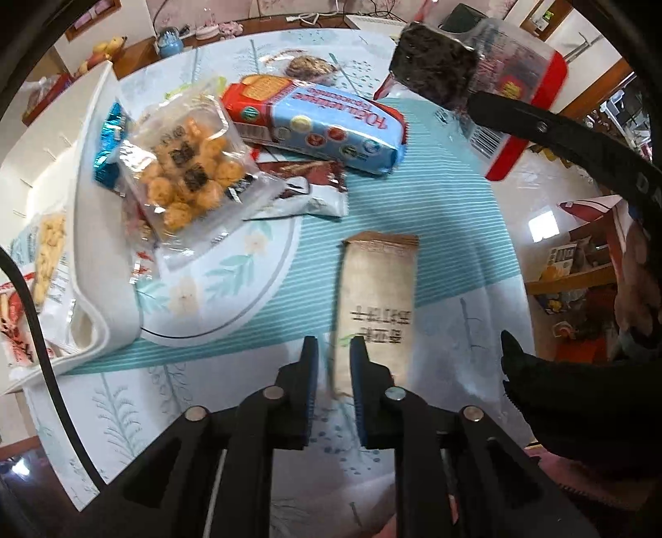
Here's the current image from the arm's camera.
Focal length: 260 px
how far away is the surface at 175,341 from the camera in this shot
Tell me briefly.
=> Roughly 19.3 cm.
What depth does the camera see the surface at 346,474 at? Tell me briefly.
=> That's 18.8 cm.
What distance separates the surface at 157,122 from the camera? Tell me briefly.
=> 15.8 cm from the camera.
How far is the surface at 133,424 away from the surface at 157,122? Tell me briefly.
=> Somewhere around 29.1 cm.
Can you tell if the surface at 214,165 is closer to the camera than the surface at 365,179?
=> yep
